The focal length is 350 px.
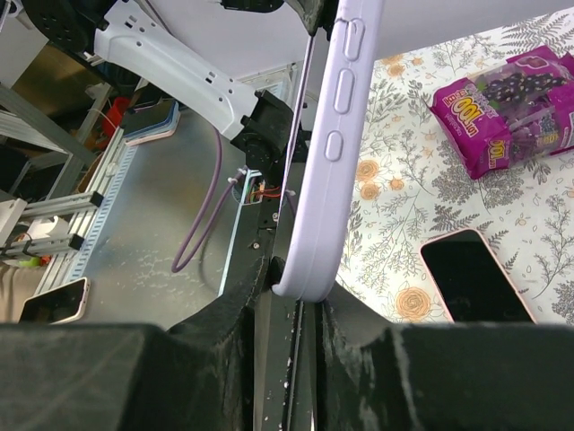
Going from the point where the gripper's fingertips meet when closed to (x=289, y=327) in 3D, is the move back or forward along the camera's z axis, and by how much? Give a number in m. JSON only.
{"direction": "forward", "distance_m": 0.309}

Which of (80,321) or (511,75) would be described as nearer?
(511,75)

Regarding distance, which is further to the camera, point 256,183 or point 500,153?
point 256,183

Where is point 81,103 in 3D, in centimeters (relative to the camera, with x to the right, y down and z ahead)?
(-160.0, -88.2, 265.7)

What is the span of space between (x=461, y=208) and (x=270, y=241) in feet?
0.881

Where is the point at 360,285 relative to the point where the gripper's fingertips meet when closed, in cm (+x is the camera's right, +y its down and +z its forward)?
(9.1, 6.5, 29.8)

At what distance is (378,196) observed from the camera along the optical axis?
505 millimetres

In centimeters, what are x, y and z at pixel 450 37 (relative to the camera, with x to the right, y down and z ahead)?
(30.1, -34.1, 65.3)

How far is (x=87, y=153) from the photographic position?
2.214 m

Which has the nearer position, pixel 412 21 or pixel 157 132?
pixel 412 21

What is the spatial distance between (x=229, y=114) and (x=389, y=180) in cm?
24.4

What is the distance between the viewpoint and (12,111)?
1814 mm

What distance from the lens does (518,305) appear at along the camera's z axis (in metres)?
0.357

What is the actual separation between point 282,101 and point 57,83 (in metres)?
2.815

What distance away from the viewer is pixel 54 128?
6.625 ft

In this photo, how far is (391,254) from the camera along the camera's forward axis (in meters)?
0.452

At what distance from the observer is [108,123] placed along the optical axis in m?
2.461

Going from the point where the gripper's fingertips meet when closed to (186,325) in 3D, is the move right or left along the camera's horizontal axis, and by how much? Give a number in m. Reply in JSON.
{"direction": "left", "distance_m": 0.021}

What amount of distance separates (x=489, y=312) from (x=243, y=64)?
2.233ft

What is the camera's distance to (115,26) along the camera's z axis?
0.391 metres

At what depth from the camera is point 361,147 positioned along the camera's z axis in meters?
0.563

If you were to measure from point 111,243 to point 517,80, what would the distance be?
2.354 ft

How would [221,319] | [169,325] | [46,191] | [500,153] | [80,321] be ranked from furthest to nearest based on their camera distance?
[46,191], [80,321], [169,325], [500,153], [221,319]

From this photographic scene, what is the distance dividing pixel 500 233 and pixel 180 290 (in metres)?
0.459

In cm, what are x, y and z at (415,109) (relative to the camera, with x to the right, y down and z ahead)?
(20.0, -17.6, 56.0)

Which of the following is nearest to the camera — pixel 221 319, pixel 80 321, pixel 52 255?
pixel 221 319

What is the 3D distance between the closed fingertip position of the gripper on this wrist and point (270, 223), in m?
0.400
